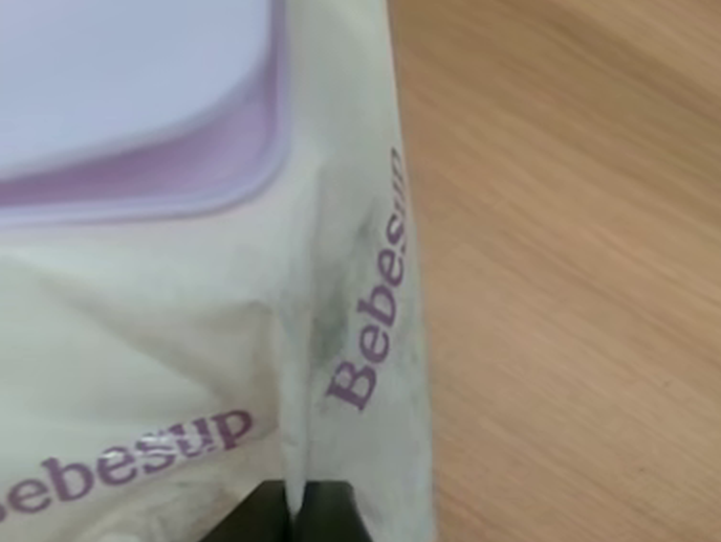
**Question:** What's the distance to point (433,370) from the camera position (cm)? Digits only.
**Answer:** 19.8

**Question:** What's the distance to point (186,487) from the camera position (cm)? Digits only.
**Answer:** 12.8

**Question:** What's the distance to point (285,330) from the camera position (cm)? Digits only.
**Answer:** 11.6

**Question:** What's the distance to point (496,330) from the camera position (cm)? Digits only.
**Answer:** 20.8

